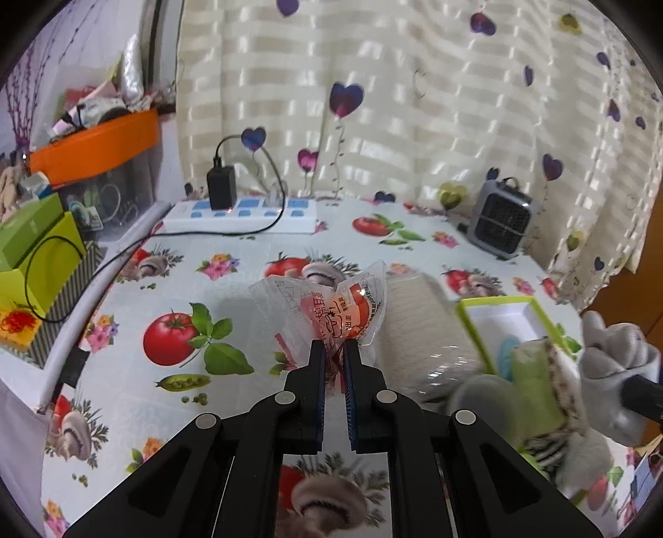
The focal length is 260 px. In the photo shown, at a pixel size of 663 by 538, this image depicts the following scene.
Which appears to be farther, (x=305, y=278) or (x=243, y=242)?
(x=243, y=242)

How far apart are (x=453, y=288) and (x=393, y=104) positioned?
322 millimetres

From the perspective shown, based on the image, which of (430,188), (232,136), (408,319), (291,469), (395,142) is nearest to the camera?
(291,469)

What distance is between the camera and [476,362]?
17.2cm

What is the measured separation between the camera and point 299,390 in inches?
3.32

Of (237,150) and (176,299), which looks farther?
(237,150)

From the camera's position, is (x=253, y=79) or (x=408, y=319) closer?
(x=408, y=319)

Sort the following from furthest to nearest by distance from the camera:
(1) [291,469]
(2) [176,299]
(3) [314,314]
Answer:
(2) [176,299]
(1) [291,469]
(3) [314,314]

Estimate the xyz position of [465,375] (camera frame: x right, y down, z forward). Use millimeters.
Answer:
(99, 70, 161)

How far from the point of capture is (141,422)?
0.498ft

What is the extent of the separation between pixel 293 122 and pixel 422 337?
0.407m

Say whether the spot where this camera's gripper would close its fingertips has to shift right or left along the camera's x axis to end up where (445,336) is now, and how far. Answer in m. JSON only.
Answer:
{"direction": "right", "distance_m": 0.090}

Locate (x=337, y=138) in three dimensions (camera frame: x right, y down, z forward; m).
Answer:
(0.011, -0.255, 0.406)

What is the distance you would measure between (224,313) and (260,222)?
170 mm

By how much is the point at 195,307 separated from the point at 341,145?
0.361 metres

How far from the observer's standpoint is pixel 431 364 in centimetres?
16.8

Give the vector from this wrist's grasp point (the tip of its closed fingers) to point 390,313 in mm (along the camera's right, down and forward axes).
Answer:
(51, -7, 80)

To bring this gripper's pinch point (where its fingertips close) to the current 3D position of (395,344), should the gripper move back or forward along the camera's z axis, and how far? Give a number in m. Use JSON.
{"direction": "forward", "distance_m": 0.062}

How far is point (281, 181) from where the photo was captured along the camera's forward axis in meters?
0.471

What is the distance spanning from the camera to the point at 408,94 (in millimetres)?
338

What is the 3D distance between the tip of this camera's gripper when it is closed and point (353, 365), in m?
0.034

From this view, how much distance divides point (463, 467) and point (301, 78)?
485mm

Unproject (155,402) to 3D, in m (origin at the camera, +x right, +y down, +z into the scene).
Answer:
(-0.158, 0.109, 0.170)

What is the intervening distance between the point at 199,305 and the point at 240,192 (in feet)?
0.956

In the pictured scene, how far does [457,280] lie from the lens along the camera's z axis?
1.142ft

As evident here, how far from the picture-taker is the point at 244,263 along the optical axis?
0.325 meters

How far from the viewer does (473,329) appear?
0.770ft
